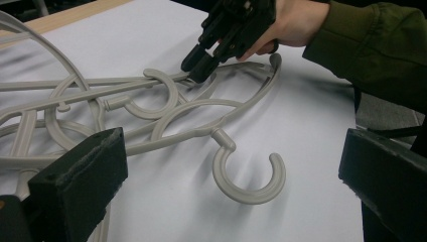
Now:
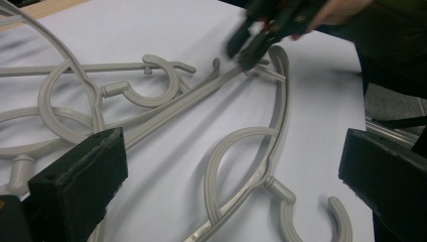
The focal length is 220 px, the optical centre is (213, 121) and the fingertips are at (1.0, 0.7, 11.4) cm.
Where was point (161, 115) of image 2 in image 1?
[162, 125]
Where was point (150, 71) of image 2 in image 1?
[151, 84]
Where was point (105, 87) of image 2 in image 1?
[108, 100]
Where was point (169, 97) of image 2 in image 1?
[169, 109]
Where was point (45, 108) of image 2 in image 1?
[51, 121]
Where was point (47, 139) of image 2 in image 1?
[52, 151]
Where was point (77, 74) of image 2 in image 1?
[81, 88]
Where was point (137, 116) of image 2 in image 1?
[138, 128]
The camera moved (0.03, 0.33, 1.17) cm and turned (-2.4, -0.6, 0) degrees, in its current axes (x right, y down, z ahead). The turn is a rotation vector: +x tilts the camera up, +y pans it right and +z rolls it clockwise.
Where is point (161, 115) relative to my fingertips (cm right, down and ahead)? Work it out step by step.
In image 1: (162, 125)
Lens distortion: small
With the camera's turn undone = (162, 125) rotated by (2.4, 0.6, 0) degrees = (164, 116)
Parallax in x = 164 − 161 = 3 px, too small to triangulate
Depth by eye ≈ 23.7 cm
Right of the camera = (x − centre x) × depth ÷ focal length = (161 − 213) × 23.7 ÷ 220 = -5.6 cm
Down from the camera = (y − centre y) × depth ÷ focal length = (115 − 121) × 23.7 ÷ 220 = -0.6 cm
From the fingertips = (right, down, depth) − fingertips = (-5.6, -0.6, 23.7) − (1.0, 0.7, 11.4) = (-6.6, -1.3, 12.3) cm
Between the fingers? no
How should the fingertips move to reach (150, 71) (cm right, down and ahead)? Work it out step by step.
In image 1: (151, 84)
Lens distortion: small
With the camera's turn undone = (151, 84) rotated by (2.4, 0.6, 0) degrees = (153, 75)
Parallax in y = 75 − 71 = 4 px, too small to triangulate
Depth by eye ≈ 28.0 cm
Right of the camera = (x − centre x) × depth ÷ focal length = (150 − 213) × 28.0 ÷ 220 = -8.0 cm
Down from the camera = (y − centre y) × depth ÷ focal length = (71 − 121) × 28.0 ÷ 220 = -6.4 cm
From the fingertips = (right, down, depth) − fingertips = (-8.0, -6.4, 28.0) − (1.0, 0.7, 11.4) = (-9.0, -7.1, 16.6) cm
Between the fingers? no
